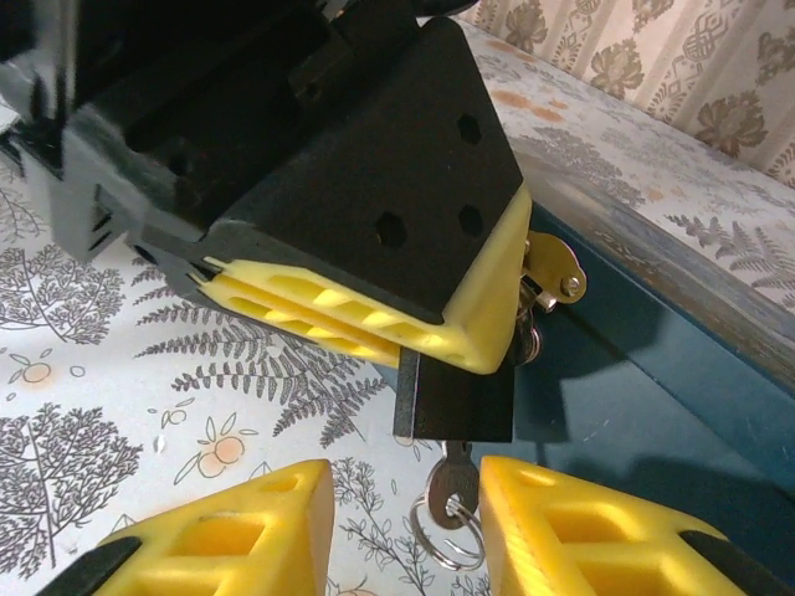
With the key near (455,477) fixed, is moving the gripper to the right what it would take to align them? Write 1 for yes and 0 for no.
1
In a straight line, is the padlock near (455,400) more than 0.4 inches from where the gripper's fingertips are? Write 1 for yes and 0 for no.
1
